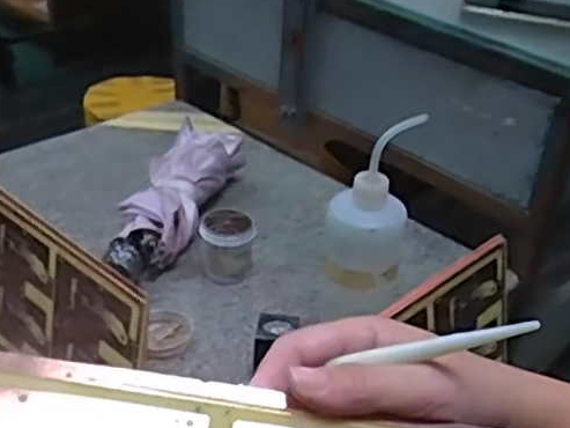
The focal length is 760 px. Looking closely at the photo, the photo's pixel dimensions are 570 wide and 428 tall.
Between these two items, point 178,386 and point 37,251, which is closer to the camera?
point 178,386

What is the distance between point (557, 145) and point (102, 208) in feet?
1.678

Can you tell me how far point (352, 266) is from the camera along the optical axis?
695 millimetres

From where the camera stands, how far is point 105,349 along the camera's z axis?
2.234ft

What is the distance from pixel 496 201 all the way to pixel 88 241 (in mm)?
457

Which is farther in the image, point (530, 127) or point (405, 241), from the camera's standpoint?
point (405, 241)

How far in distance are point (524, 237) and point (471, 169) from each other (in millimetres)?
104

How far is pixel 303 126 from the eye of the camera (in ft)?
3.442

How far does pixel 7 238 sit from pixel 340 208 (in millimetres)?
330

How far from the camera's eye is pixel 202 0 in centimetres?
110.9

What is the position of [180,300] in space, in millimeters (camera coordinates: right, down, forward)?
(-103, 87, 773)

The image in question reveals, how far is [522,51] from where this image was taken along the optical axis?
78.5cm

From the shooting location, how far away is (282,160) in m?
1.060

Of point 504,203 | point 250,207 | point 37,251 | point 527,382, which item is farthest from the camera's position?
point 250,207

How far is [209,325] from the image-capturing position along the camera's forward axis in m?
0.745

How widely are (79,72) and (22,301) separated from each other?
193.2 cm

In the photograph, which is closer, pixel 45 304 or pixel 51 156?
pixel 45 304

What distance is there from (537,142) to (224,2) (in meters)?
0.499

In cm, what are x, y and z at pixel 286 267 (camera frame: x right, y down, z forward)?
(0.2, 6.0, 83.5)

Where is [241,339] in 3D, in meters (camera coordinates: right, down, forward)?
(-0.041, 0.120, 0.728)

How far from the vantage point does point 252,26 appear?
1075 millimetres

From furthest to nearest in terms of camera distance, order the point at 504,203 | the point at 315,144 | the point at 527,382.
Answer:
1. the point at 315,144
2. the point at 504,203
3. the point at 527,382

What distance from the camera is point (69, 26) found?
2.453 meters
